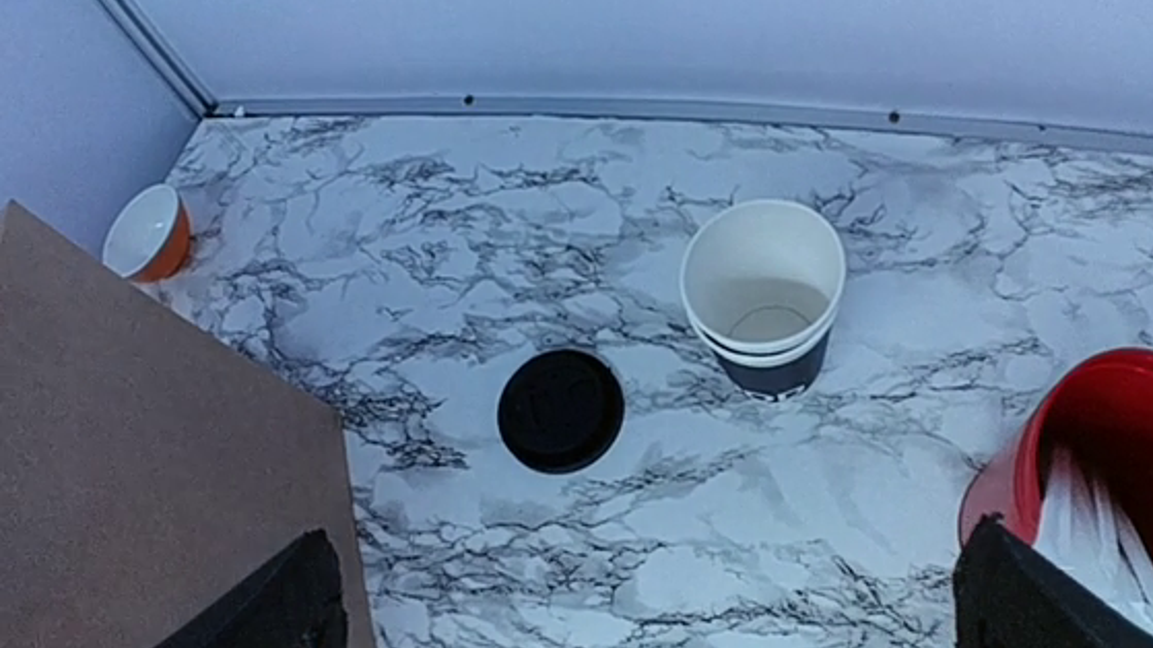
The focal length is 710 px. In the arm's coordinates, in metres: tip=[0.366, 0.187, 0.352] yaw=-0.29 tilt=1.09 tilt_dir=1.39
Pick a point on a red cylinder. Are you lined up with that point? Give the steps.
Red cylinder: at (1143, 428)
Where the gripper would land if lowered vertically: (767, 642)
Error right in the image ≈ 0.212 m
Error up in the image ≈ 0.070 m
Image right, in the arm's axes = (cos(yaw), sin(yaw)) = (cos(-0.29), sin(-0.29)) = (0.958, -0.286)
Image up, in the arm's axes = (-sin(yaw), cos(yaw)) = (0.286, 0.958)
Move = error right × image right + error up × image up = 0.212 × (0.958, -0.286) + 0.070 × (0.286, 0.958) = (0.223, 0.006) m
New position = tip + move = (0.366, 0.187) + (0.223, 0.006) = (0.589, 0.193) m
Length of the move = √(0.223² + 0.006²) = 0.223 m
Lined up (within 0.02 m)? 0.223 ≥ 0.02, so no
